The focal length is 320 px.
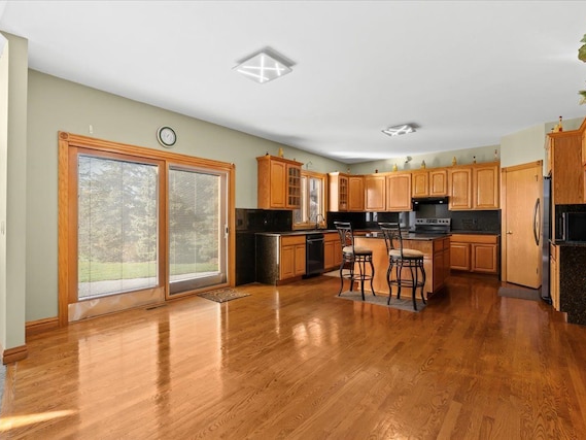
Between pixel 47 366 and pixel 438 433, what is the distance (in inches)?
113

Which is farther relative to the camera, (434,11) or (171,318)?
(171,318)

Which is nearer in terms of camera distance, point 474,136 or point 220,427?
point 220,427

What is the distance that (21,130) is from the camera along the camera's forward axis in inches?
100

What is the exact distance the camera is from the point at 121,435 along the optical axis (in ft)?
5.55

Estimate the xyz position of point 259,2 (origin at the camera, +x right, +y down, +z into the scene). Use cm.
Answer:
(-25, -154, 223)

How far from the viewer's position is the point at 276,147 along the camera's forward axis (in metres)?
6.45

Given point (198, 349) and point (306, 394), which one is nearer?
point (306, 394)

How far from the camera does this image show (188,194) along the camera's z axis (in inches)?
188

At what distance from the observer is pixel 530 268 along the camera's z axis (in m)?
5.42

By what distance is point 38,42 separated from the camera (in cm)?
266

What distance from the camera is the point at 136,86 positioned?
358 centimetres

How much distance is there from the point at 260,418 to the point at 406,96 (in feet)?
12.7

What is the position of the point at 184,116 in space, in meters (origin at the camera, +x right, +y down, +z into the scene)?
(-1.62, -1.54, 4.63)

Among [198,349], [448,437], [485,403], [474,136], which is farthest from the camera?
[474,136]

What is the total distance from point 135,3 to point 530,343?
14.5 feet

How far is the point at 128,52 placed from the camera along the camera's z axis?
113 inches

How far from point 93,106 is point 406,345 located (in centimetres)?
428

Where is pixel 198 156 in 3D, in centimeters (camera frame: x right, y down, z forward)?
(-147, -98, 480)

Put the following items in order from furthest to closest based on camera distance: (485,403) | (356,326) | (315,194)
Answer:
(315,194) → (356,326) → (485,403)

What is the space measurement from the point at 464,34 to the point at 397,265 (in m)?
2.78

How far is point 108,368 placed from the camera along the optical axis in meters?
2.46

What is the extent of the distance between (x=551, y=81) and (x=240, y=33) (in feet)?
11.4
